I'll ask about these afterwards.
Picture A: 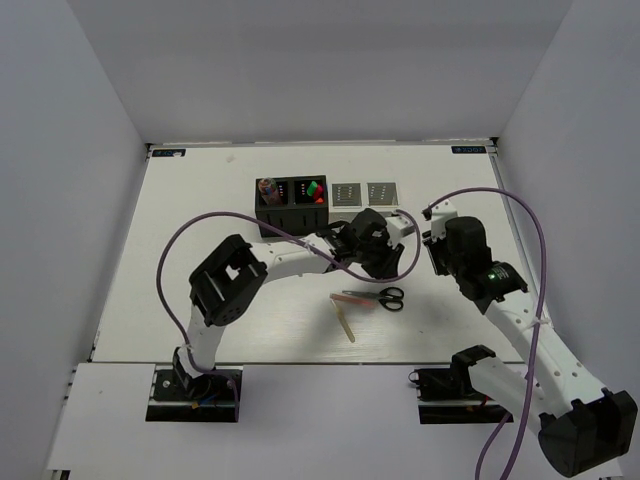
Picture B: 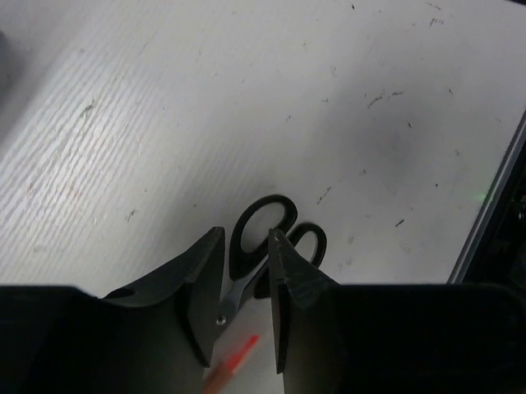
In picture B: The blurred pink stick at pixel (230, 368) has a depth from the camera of 20.5 cm.
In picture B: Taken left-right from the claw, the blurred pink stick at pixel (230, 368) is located 1.1 cm left.
